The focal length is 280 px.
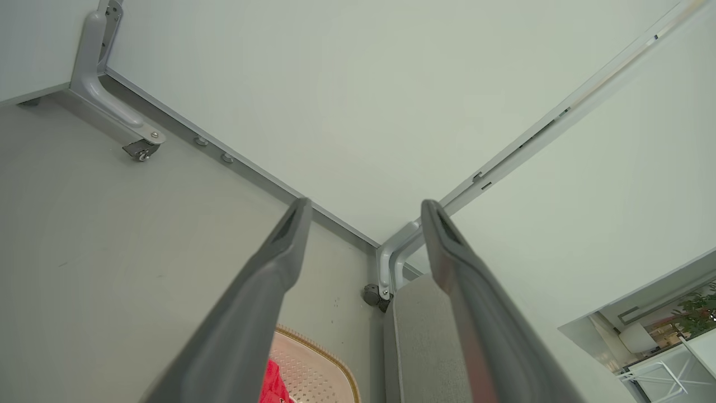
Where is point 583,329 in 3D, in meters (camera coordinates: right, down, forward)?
(2.345, 1.423, 2.739)

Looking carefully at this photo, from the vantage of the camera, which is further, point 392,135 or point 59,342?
point 392,135

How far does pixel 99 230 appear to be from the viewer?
19.65 inches

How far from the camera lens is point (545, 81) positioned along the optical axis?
26.53 inches

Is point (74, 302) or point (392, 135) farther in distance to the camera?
point (392, 135)

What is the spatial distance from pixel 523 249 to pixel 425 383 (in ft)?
2.199

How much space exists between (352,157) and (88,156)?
61.1 centimetres

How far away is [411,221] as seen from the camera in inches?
36.49

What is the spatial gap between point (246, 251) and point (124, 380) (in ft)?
1.106

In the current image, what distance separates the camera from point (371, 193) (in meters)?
0.864

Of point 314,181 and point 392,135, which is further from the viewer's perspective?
point 314,181

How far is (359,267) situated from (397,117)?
0.518 metres

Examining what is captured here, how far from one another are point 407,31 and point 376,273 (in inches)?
29.87

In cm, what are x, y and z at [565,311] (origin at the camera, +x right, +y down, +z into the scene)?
(94.3, 53.9, 121.2)

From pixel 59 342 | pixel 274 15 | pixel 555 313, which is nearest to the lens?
pixel 59 342

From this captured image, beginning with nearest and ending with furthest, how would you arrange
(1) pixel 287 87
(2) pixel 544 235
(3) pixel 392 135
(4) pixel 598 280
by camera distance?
(1) pixel 287 87 → (3) pixel 392 135 → (2) pixel 544 235 → (4) pixel 598 280

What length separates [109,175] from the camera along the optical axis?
1.885ft

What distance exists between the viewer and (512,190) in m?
0.853

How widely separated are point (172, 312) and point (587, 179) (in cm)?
113.3

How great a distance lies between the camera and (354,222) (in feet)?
3.056

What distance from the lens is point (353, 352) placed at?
27.80 inches

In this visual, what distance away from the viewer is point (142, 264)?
0.514 meters

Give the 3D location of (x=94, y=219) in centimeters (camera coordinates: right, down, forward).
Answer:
(-50.4, 5.1, 50.5)
